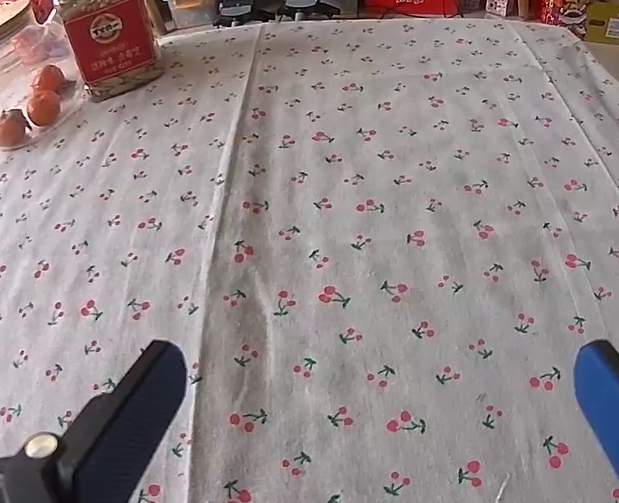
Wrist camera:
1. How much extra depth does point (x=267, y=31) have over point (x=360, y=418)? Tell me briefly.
I'd say 269 millimetres.
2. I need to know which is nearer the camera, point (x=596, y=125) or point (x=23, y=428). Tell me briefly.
Looks like point (x=23, y=428).
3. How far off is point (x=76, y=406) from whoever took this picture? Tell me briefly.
Maybe 235 millimetres.
